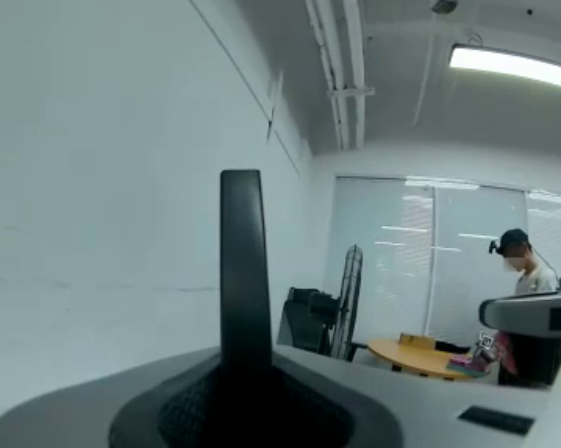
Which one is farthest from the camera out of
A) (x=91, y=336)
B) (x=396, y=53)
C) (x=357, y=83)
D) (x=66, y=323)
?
(x=396, y=53)

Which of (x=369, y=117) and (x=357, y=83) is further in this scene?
(x=369, y=117)

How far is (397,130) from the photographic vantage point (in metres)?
2.54

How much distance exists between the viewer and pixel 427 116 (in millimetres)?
2476

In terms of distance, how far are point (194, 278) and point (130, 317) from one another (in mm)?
320

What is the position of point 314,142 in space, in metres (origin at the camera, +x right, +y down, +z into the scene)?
(0.424, -0.969, 2.763)

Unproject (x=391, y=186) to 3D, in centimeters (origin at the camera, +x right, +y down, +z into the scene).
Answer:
(119.3, -39.7, 245.7)

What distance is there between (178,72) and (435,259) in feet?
8.36

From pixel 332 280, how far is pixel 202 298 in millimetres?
1711

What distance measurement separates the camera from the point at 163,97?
0.65 meters

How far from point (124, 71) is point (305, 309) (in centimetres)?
218.9

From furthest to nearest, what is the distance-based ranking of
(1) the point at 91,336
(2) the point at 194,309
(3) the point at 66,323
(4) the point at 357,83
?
(4) the point at 357,83 > (2) the point at 194,309 > (1) the point at 91,336 > (3) the point at 66,323

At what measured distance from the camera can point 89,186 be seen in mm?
459

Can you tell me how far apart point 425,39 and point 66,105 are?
302.0cm

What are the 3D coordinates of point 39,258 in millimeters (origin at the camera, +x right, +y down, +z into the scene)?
(-506, 76, 348)

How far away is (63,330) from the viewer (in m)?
0.39

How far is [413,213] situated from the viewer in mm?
2339

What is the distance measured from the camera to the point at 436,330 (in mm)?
2006

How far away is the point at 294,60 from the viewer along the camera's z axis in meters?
1.93

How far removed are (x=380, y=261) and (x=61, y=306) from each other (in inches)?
96.81

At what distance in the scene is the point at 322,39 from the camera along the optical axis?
1.33m

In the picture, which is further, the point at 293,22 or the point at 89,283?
the point at 293,22

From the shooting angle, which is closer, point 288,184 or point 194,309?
point 194,309
